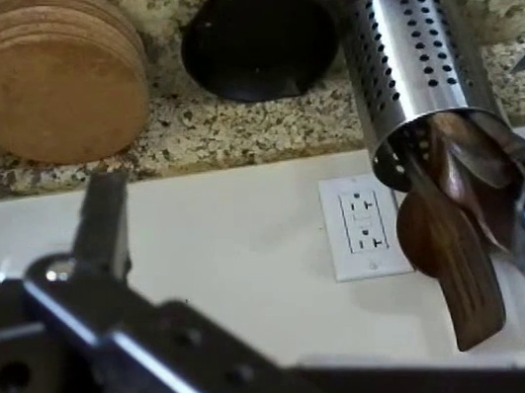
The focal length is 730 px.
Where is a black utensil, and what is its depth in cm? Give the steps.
Position in the image: (258, 36)
Endpoints: (182, 39), (336, 39)
Size in the image = 336 - 182 = 154 px
True size ≈ 15.5 cm
Distance from the camera = focal length × true size / size in the image = 730 × 15.5 / 154 = 73.5 cm
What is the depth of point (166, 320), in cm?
9.5
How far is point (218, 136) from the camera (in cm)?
78.0
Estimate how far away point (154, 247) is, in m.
0.723
